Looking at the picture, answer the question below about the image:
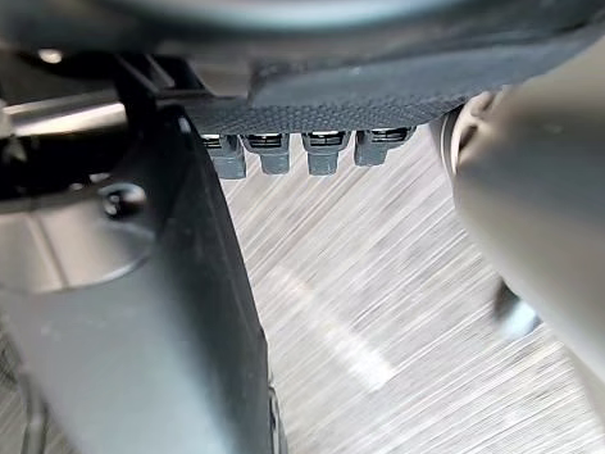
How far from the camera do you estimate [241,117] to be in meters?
0.089

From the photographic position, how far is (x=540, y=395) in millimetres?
635

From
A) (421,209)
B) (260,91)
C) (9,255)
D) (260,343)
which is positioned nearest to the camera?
(9,255)

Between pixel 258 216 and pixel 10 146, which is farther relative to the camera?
pixel 258 216

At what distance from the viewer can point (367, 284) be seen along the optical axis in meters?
0.652

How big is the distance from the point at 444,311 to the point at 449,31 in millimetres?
639

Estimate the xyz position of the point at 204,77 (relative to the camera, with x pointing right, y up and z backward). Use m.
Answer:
(-0.016, 0.024, -0.062)

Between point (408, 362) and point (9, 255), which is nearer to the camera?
point (9, 255)

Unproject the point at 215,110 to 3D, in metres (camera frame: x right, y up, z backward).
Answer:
(-0.018, 0.025, -0.083)

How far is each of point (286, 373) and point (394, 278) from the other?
0.957 feet

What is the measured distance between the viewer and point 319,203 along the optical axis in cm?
63.2

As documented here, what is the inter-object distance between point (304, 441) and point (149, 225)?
85.1cm

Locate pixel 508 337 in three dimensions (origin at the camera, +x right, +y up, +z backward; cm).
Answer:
(33.1, -18.0, -62.1)

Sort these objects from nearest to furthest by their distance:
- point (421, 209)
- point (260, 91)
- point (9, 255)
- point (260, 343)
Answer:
1. point (9, 255)
2. point (260, 91)
3. point (260, 343)
4. point (421, 209)

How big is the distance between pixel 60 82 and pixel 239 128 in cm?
4.7

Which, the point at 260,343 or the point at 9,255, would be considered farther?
the point at 260,343

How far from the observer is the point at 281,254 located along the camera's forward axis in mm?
673

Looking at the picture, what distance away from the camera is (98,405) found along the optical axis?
0.057 metres

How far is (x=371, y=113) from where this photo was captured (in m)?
0.092

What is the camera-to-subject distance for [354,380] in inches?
27.98

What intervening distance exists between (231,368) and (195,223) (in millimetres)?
28

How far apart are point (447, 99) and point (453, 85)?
1.0 cm

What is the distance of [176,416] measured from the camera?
62 mm
